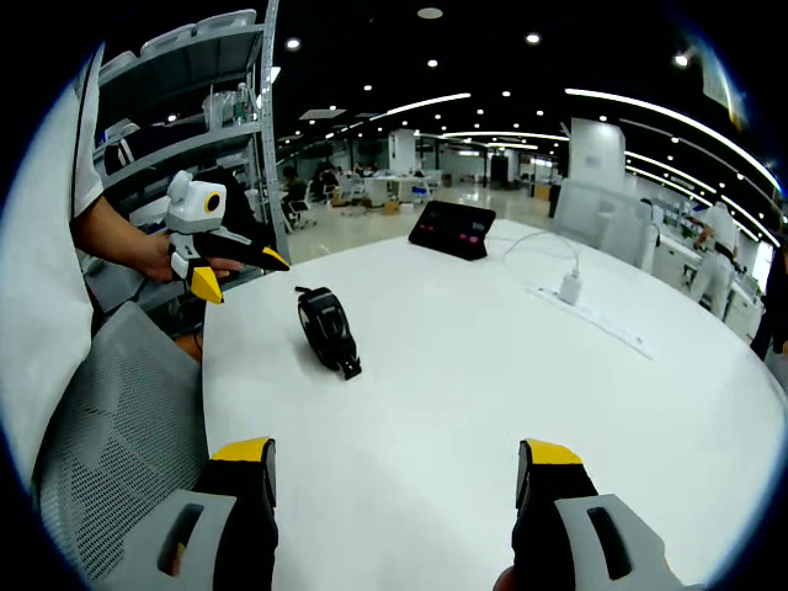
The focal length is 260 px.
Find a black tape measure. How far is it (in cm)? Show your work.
Pixel: (321, 314)
Edge pixels: (312, 289), (345, 378)
Apparent span = sqrt((345 - 312)**2 + (378 - 289)**2) = 95 px
Physical span ~ 11.3 cm
Distance = focal length * physical span / apparent span = 260 * 11.3 / 95 = 30.9 cm
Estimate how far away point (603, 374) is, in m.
0.269
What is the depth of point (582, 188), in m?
0.815
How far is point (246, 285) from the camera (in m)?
0.527
